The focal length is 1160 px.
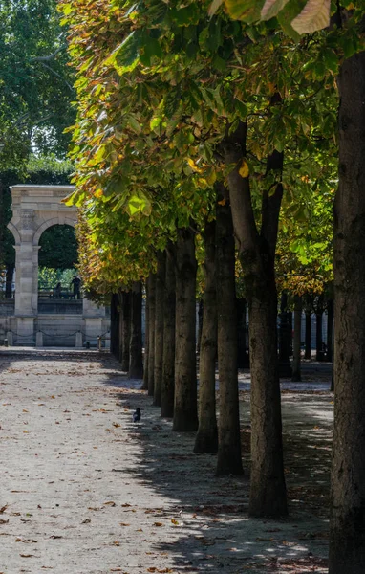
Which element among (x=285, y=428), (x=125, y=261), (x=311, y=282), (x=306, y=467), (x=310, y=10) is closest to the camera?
(x=310, y=10)

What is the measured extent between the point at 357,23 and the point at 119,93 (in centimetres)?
251

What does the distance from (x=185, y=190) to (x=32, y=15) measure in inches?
1765

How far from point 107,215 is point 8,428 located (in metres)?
7.11

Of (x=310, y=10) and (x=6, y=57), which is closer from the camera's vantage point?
(x=310, y=10)

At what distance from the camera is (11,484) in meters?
13.1

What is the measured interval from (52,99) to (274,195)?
46.8 meters

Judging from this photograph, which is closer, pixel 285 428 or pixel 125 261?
pixel 285 428

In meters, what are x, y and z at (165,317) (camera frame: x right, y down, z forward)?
(-0.34, 0.62, 23.72)

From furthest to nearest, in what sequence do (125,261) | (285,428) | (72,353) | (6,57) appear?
(72,353) > (6,57) > (125,261) > (285,428)

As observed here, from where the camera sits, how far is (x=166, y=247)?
23.1m

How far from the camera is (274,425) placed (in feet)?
37.5

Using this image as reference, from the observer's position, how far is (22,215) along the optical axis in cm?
7169

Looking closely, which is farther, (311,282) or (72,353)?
(72,353)

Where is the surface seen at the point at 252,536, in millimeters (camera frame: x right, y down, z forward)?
(614, 2178, 10133)

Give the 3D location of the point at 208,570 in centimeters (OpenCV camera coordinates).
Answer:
(19, 208, 849)

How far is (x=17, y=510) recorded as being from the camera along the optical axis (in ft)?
37.0

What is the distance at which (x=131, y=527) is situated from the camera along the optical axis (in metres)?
10.4

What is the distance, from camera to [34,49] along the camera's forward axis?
56.2 meters

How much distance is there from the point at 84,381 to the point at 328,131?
2609 centimetres

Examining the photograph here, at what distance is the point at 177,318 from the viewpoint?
65.9ft

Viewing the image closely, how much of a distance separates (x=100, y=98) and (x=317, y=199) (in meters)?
8.74

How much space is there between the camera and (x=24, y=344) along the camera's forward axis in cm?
7312
